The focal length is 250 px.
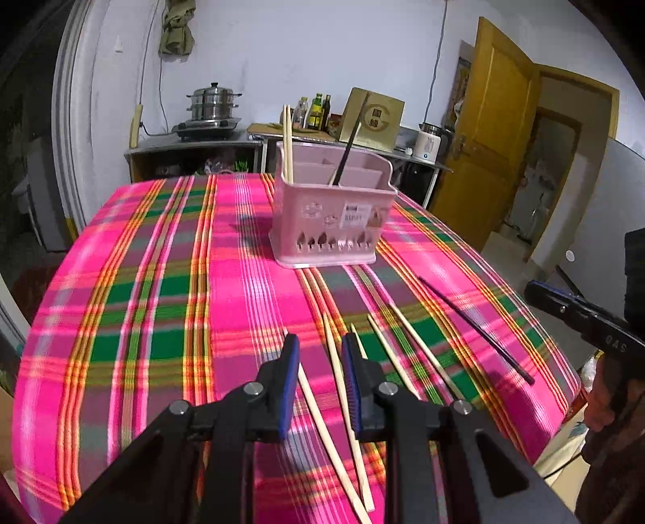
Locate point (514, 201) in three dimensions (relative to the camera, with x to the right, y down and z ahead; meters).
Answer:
(2.842, -1.096, 2.657)

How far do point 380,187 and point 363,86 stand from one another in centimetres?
149.8

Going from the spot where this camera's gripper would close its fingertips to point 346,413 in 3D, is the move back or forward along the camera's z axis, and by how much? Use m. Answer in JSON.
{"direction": "forward", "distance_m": 0.050}

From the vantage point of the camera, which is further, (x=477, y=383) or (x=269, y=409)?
(x=477, y=383)

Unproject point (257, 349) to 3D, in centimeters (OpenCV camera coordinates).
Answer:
(-5.6, 6.6, 21.5)

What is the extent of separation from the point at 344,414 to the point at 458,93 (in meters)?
2.122

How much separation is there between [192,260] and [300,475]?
0.891 ft

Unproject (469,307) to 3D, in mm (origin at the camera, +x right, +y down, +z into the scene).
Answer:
(219, 44, 313)

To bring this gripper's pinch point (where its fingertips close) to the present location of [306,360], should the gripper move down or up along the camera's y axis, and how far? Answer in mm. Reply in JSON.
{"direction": "down", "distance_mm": 42}

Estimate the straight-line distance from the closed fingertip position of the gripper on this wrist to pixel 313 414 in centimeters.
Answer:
8.9

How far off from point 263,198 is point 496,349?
18.65 inches

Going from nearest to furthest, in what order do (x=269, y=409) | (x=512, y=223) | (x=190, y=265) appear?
(x=269, y=409) < (x=190, y=265) < (x=512, y=223)

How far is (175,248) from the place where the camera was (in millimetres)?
304

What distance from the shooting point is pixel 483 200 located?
1579 mm

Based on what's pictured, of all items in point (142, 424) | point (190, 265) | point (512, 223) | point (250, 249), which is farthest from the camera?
point (512, 223)

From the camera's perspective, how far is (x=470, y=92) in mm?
998

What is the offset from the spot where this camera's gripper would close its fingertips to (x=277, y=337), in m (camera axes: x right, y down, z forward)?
(-0.039, 0.024, 0.099)

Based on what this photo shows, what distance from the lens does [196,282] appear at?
0.264 meters

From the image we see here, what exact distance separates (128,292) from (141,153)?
1.143m

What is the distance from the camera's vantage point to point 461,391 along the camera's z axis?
0.675 ft

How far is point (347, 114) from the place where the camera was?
3.471ft

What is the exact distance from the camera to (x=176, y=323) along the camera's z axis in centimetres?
21.6

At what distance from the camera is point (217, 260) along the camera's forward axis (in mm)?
300

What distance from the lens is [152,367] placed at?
17.5 centimetres

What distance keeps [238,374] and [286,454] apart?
0.080m

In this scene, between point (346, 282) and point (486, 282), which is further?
point (486, 282)

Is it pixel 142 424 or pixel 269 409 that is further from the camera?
pixel 142 424
